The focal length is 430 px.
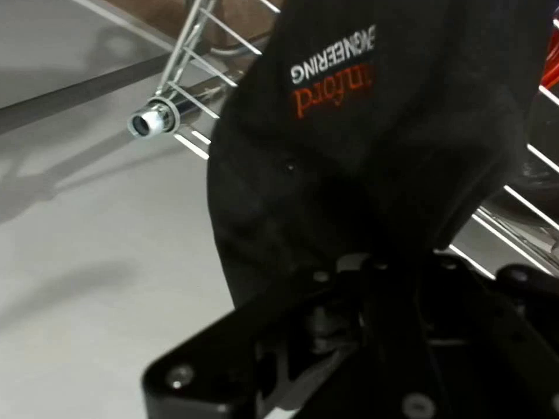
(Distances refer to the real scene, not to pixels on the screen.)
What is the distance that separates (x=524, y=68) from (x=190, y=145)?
0.273 metres

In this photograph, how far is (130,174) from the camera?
2.553 ft

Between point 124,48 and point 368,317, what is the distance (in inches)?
48.83

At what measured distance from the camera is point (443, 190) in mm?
133

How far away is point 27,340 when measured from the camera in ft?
1.648

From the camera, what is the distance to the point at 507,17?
0.421 ft

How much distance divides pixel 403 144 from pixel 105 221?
61.4 centimetres

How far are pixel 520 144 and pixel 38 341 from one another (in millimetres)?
538

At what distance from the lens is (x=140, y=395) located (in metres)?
0.080

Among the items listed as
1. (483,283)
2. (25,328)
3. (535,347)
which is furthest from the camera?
(25,328)

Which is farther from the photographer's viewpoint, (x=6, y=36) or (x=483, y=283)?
(x=6, y=36)

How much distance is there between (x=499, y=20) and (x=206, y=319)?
55.2 centimetres

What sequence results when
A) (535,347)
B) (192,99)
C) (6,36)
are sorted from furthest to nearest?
(6,36), (192,99), (535,347)

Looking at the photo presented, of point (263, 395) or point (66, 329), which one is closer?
point (263, 395)

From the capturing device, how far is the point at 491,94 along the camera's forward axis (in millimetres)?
130

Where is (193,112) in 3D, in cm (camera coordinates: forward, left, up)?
(34.3, 6.7, 7.7)

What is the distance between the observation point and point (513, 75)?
13.0 cm

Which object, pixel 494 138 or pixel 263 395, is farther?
pixel 494 138

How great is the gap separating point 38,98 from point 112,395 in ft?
1.281

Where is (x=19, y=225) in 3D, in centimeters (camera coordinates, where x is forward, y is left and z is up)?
(61.5, 35.2, -2.2)

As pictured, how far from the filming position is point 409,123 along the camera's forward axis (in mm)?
144

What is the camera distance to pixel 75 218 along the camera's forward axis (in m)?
0.659

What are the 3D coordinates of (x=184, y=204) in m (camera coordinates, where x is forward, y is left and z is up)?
(0.769, 0.166, 0.009)
